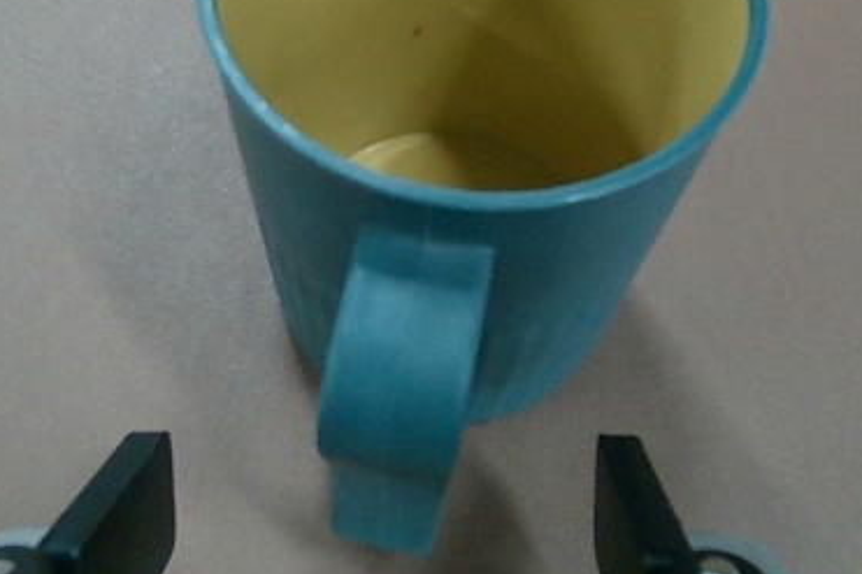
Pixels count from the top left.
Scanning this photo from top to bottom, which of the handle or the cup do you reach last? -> the handle
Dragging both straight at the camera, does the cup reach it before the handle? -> no
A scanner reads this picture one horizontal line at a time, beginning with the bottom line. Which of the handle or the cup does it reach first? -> the handle
